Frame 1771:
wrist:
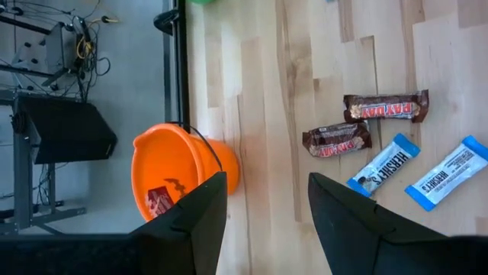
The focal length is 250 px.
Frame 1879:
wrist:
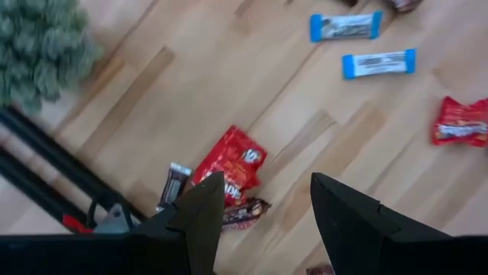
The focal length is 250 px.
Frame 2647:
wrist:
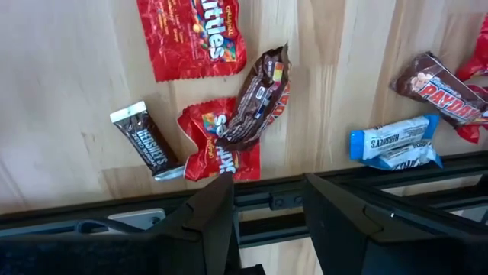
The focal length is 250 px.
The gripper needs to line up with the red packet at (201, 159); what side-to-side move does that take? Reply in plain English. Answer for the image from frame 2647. The side-to-side move that centers the gripper on the red packet at (201, 159) is 0.049 metres left.
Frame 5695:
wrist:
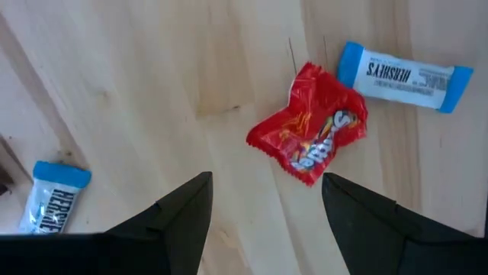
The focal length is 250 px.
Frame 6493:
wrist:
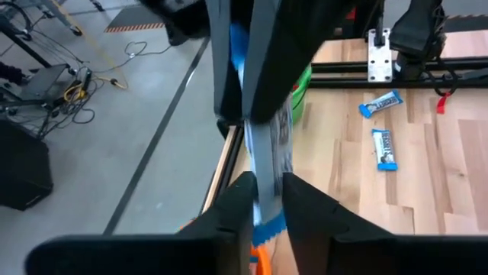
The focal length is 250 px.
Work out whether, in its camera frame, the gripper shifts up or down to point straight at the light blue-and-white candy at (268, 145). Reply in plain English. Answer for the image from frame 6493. Going by the hand-eye camera, the hand must shift toward the light blue-and-white candy at (268, 145) up.
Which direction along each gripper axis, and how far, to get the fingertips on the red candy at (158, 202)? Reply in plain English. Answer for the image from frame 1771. Getting the fingertips onto the red candy at (158, 202) requires moving 0.163 metres left, 0.192 metres down and 0.269 metres forward.
